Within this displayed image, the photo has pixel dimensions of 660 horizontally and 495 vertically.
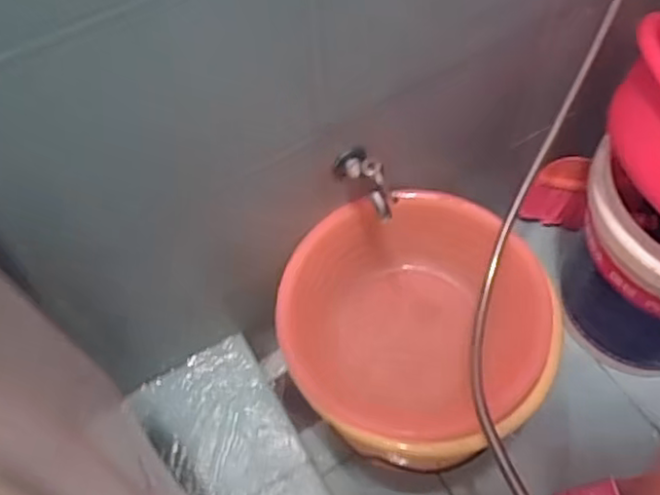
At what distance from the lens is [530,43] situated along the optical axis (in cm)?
86.0

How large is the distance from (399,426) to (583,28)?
55.4 cm

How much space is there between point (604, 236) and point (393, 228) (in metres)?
0.276

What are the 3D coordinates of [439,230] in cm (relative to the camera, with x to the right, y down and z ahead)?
(14.9, -2.3, 89.6)

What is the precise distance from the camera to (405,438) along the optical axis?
0.730m

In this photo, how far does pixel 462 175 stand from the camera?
106.9cm

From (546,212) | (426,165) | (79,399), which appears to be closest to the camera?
(79,399)

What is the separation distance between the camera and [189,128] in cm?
70.7

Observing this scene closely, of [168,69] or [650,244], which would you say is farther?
[650,244]

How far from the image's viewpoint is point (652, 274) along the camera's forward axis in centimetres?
82.1

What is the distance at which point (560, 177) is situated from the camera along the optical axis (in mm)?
1124

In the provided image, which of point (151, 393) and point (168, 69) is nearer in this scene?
point (168, 69)

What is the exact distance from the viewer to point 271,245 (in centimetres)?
87.5

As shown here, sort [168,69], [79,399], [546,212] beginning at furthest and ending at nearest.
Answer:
1. [546,212]
2. [168,69]
3. [79,399]

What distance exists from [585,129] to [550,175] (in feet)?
0.341

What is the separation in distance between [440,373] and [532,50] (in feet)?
1.463

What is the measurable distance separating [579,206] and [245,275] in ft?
2.065

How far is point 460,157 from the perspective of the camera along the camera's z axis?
40.88 inches

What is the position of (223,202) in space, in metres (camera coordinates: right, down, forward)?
(-0.127, -0.054, 0.781)

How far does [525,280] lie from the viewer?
786 mm

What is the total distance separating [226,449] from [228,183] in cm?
38.8

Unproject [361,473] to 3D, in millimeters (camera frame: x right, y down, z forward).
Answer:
(49, 351, 1024)

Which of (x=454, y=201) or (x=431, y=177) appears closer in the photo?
(x=454, y=201)
